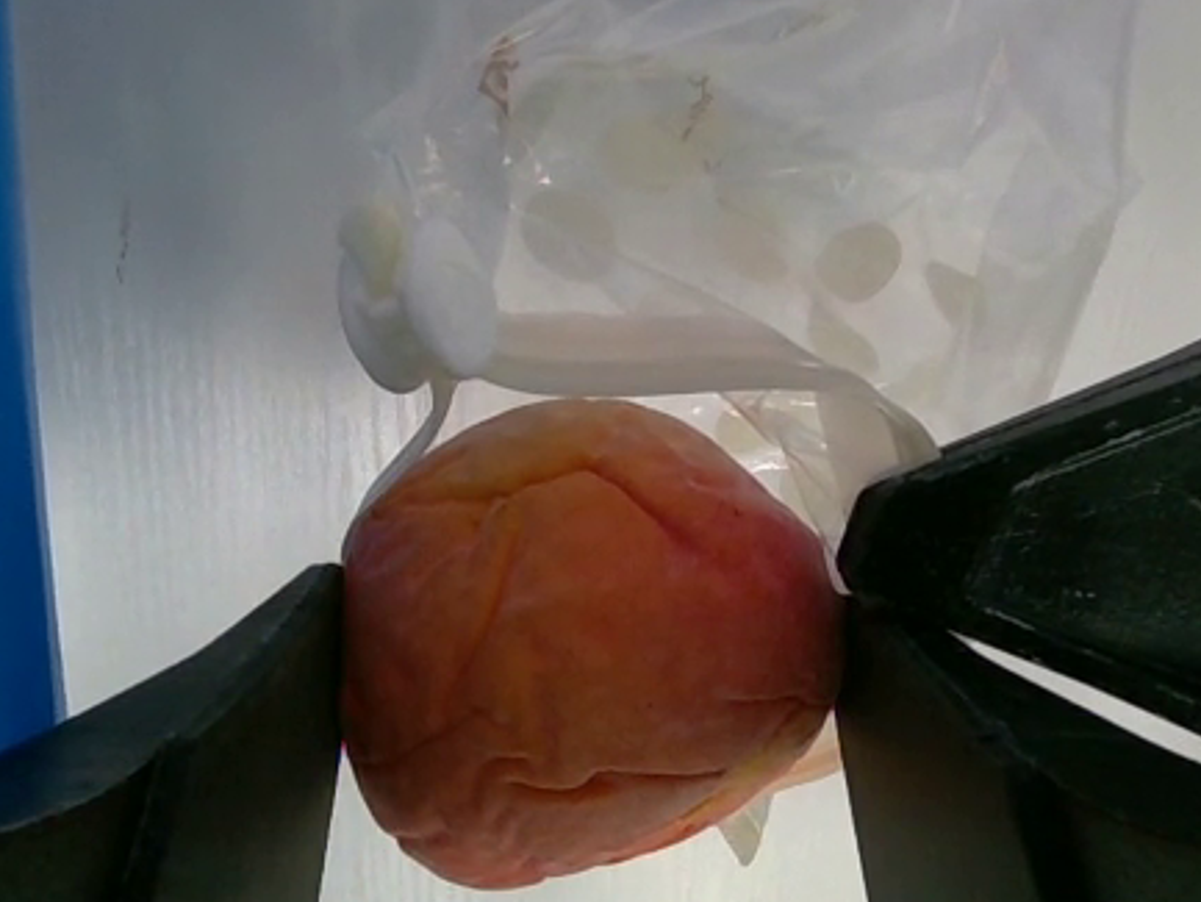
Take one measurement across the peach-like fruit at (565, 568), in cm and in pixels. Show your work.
Physical span: about 5.4 cm
Edges: (524, 409), (639, 855)
Apparent span = sqrt((639 - 524)^2 + (855 - 409)^2) = 461 px
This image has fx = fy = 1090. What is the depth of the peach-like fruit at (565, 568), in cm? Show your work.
Distance from the camera = focal length * physical span / apparent span = 1090 * 5.4 / 461 = 12.8 cm
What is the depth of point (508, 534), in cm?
12.1
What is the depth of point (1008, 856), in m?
0.08
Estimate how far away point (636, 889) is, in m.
0.33
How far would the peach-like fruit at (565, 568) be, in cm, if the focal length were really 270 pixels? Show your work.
Distance from the camera = focal length * physical span / apparent span = 270 * 5.4 / 461 = 3.2 cm
